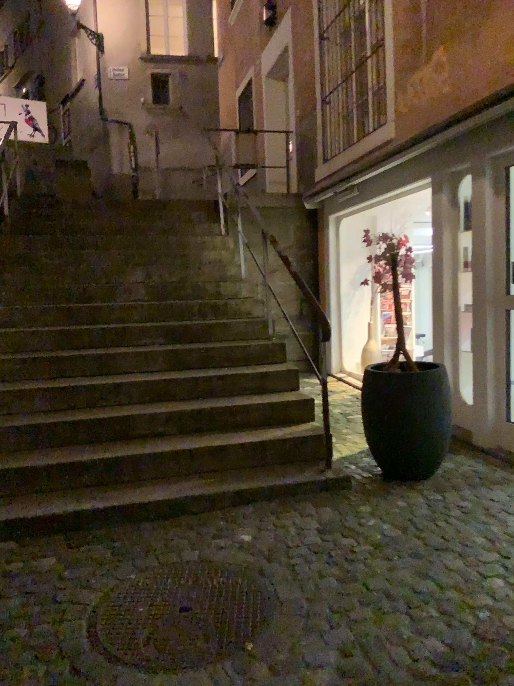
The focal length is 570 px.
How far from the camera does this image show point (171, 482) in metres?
3.25

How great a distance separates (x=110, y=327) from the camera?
4.49 m

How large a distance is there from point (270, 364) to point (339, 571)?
205 cm

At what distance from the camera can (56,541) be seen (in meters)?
2.78

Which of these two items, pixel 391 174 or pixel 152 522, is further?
pixel 391 174

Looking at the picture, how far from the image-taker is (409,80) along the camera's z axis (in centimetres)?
450

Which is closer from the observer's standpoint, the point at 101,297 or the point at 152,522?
the point at 152,522

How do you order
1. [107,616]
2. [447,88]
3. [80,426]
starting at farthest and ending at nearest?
1. [447,88]
2. [80,426]
3. [107,616]

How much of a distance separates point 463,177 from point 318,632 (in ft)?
10.5

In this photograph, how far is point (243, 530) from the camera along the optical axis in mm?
2859

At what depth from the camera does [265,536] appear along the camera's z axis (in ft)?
9.16

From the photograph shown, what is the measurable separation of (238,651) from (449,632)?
74cm

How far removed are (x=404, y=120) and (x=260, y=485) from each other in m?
3.07

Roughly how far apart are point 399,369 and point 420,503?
0.79 meters

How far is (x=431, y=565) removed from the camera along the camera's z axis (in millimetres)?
2426

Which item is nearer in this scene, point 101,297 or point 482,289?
point 482,289

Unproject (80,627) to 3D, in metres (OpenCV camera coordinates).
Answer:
(-0.66, 1.09, 2.12)

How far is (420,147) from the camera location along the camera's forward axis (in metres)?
4.28

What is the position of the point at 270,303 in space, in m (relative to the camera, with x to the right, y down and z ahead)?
(0.12, -0.26, 4.59)

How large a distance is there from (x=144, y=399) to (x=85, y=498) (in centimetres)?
90

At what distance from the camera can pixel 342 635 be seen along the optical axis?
79.6 inches

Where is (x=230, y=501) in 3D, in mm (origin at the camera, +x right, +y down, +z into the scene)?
(-144, 930, 3186)

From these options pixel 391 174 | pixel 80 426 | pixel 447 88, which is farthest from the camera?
pixel 391 174
